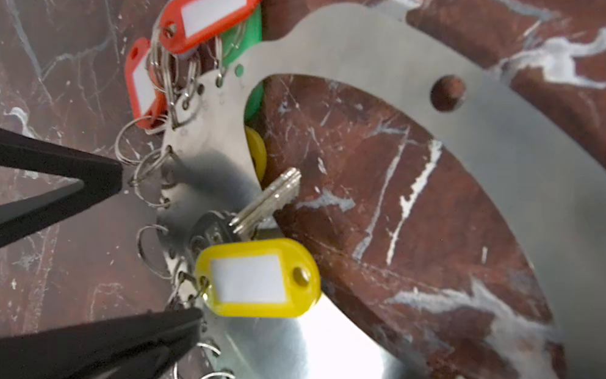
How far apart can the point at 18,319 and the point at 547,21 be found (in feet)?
0.975

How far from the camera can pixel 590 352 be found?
3.28 inches

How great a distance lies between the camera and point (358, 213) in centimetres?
12.3

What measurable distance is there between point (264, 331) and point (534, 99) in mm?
100

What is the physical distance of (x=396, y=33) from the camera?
0.375 feet

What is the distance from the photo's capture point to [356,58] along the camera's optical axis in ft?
0.402

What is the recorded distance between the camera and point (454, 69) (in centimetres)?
10.4

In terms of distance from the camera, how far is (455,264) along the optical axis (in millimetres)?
104

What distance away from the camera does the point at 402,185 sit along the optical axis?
11.6 centimetres

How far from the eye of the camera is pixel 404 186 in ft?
0.377

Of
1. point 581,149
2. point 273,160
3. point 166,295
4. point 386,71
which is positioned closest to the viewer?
point 581,149

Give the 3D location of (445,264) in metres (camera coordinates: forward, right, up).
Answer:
(0.106, 0.037, -0.018)

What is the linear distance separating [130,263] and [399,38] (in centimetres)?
14.8

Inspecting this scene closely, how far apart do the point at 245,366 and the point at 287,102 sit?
0.084m

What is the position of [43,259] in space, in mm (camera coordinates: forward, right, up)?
(244, -147, -37)

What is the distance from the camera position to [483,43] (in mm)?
106

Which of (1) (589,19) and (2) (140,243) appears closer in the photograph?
(1) (589,19)

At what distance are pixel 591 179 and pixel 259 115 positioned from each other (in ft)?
0.348

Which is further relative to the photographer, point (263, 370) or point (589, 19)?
point (263, 370)

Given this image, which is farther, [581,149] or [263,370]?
[263,370]

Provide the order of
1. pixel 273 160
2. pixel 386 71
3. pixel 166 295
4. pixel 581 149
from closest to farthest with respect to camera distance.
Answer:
1. pixel 581 149
2. pixel 386 71
3. pixel 273 160
4. pixel 166 295

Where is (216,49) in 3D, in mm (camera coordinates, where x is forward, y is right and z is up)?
(160, -33, 51)
